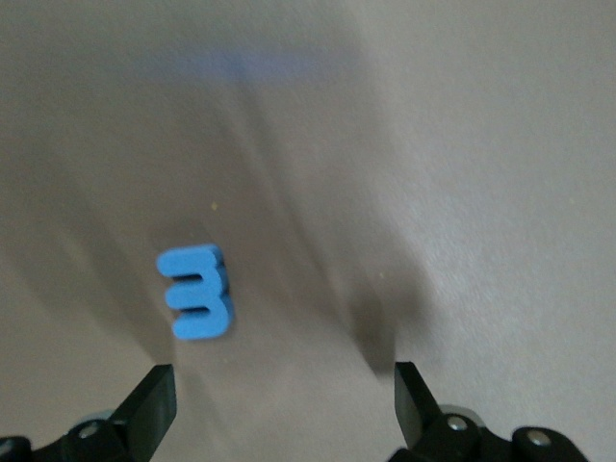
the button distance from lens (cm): not in view
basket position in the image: not in this picture
